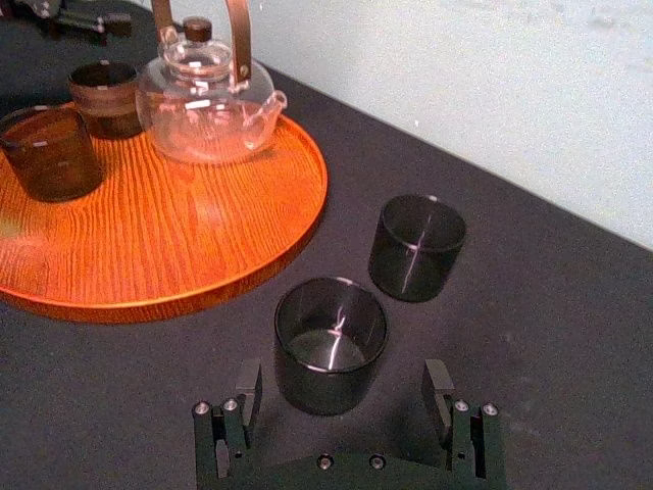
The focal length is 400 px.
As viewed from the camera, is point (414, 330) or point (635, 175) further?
point (635, 175)

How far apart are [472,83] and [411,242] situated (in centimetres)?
21.1

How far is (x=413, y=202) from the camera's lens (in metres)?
0.323

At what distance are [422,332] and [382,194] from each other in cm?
16.4

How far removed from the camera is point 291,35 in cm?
56.5

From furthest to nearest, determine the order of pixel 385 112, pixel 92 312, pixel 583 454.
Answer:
pixel 385 112 > pixel 92 312 > pixel 583 454

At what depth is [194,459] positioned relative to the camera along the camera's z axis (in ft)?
0.720

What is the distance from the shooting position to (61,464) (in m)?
0.212

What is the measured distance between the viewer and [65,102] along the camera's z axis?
48.7 centimetres

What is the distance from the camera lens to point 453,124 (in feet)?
1.544

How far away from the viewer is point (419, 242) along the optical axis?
0.347 m

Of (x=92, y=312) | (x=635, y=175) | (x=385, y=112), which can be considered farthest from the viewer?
(x=385, y=112)

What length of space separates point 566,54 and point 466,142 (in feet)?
0.431

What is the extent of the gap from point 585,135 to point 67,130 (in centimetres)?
49.1

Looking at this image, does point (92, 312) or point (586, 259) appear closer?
point (92, 312)

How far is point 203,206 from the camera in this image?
36.8 centimetres

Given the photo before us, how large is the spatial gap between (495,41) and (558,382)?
12.80 inches

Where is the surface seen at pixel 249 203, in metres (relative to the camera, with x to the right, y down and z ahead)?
(-0.074, -0.045, 0.376)

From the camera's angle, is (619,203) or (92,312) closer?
(92,312)

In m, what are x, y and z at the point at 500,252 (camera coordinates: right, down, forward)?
(0.155, 0.001, 0.362)

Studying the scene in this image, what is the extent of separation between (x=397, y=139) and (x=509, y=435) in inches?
13.83

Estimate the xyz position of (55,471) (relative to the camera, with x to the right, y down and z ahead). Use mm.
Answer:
(-144, 116, 210)

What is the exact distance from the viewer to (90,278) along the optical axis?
297 millimetres
